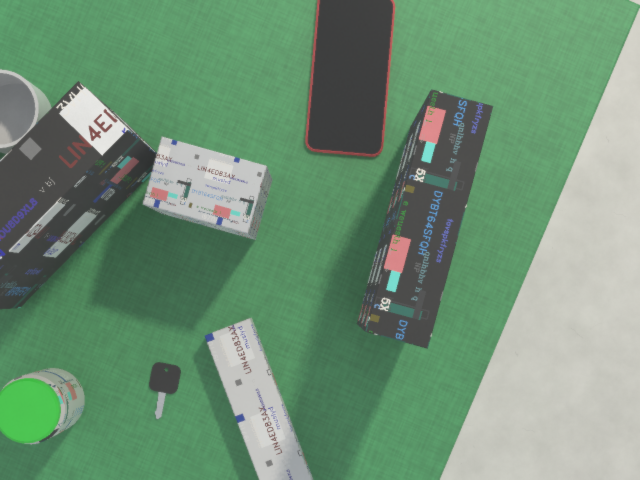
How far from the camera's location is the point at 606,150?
218.6 centimetres

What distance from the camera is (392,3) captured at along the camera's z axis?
1.490 meters

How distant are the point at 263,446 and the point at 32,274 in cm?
26.3

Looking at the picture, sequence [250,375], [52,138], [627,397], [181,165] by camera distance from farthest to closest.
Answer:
1. [627,397]
2. [250,375]
3. [181,165]
4. [52,138]

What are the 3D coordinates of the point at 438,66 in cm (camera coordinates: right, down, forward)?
(11.3, -16.5, 149.6)

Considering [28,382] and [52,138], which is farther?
[28,382]

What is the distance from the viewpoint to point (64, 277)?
149.0cm

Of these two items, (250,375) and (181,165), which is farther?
(250,375)

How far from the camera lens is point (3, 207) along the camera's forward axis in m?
1.208

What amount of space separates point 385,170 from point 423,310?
0.308m

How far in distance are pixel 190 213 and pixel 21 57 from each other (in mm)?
287

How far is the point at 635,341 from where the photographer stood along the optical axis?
2177mm

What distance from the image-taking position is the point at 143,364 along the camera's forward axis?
148.7 centimetres

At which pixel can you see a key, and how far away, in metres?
(164, 382), 1.483 metres

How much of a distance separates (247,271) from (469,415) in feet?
2.518

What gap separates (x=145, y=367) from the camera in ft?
4.878

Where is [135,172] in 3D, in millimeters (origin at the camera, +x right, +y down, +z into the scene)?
(-165, -60, 1406)

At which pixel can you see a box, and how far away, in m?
[208, 188], 1.327 m

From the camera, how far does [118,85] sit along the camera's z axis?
4.906 ft
